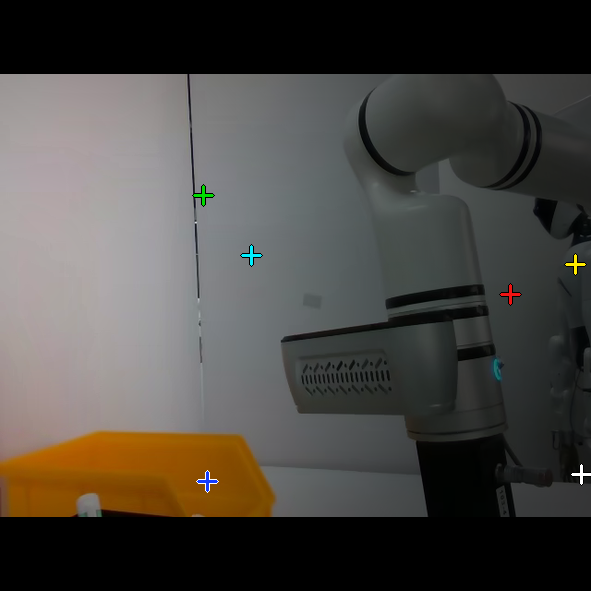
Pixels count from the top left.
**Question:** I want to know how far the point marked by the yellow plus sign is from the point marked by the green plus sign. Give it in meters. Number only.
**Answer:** 1.43

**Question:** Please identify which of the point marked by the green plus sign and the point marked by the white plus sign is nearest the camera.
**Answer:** point marked by the green plus sign

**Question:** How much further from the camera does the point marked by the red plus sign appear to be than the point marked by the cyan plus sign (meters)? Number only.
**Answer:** 1.46

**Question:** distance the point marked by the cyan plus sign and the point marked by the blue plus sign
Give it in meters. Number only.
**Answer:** 0.43

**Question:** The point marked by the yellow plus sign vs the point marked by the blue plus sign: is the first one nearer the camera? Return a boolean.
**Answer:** false

